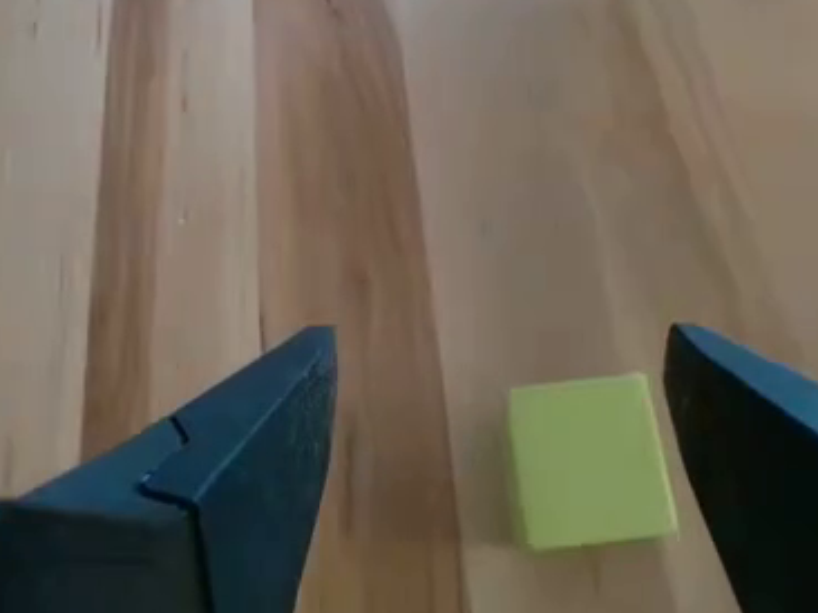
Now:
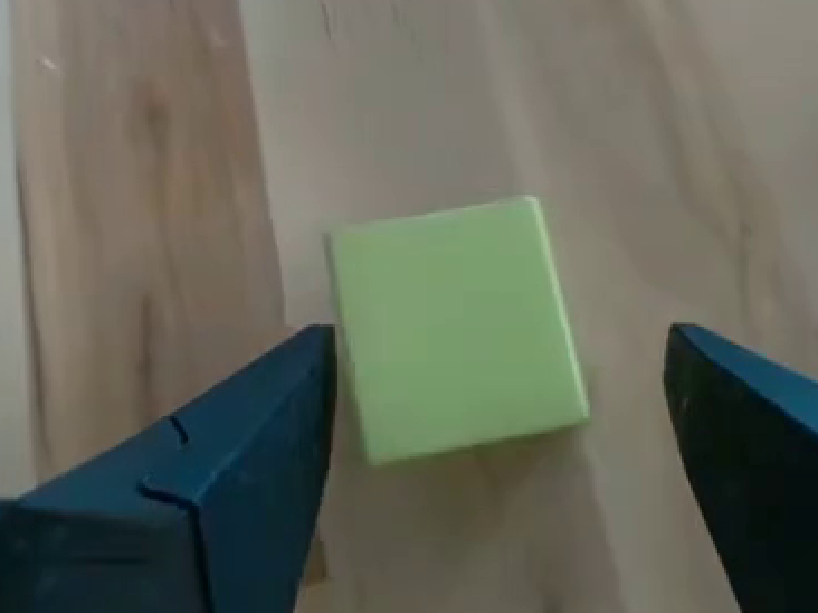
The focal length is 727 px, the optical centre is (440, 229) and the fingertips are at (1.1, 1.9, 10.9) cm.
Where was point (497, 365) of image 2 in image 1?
[618, 494]
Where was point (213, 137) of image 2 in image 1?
[401, 303]
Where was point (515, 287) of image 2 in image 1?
[630, 442]
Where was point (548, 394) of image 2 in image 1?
[649, 514]
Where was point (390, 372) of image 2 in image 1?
[547, 494]
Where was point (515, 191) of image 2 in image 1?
[622, 369]
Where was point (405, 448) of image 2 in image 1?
[554, 541]
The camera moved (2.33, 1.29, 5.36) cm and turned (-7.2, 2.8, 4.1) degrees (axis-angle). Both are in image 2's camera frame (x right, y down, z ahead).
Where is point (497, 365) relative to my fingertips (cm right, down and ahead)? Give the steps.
In image 1: (618, 494)
Lens distortion: small
With the camera's turn undone = (618, 494) rotated by (7.2, -2.8, -4.1) degrees = (590, 381)
Disparity in x = 590 - 497 = 93 px
Pixels from centre = 590 - 440 = 150 px
Depth = (focal length * move right - pixels from centre * move ahead) / disparity = (727 * 2.33 - 150 * 5.36) / 93 = (1693.91 - 804) / 93 = 889.91 / 93 = 9.6 cm
Right of the camera = (x - centre x) * depth / focal length = (497 - 440) * 9.6 / 727 = 0.8 cm
Down from the camera = (y - centre y) * depth / focal length = (365 - 229) * 9.6 / 727 = 1.8 cm
From the fingertips = (right, down, depth) - fingertips = (0.8, 1.8, 9.6) - (1.1, 1.9, 10.9) = (-0.3, -0.1, -1.3) cm
Between the fingers? yes
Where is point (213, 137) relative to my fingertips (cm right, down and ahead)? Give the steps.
In image 1: (401, 303)
Lens distortion: small
With the camera's turn undone = (401, 303) rotated by (7.2, -2.8, -4.1) degrees = (368, 215)
Disparity in x = 368 - 213 = 155 px
Pixels from centre = 368 - 440 = -72 px
Depth = (focal length * move right - pixels from centre * move ahead) / disparity = (727 * 2.33 - (-72) * 5.36) / 155 = (1693.91 - (-385.92)) / 155 = 2079.83 / 155 = 13.4 cm
Right of the camera = (x - centre x) * depth / focal length = (213 - 440) * 13.4 / 727 = -4.2 cm
Down from the camera = (y - centre y) * depth / focal length = (137 - 229) * 13.4 / 727 = -1.7 cm
From the fingertips = (right, down, depth) - fingertips = (-4.2, -1.7, 13.4) - (1.1, 1.9, 10.9) = (-5.3, -3.6, 2.5) cm
Between the fingers? no
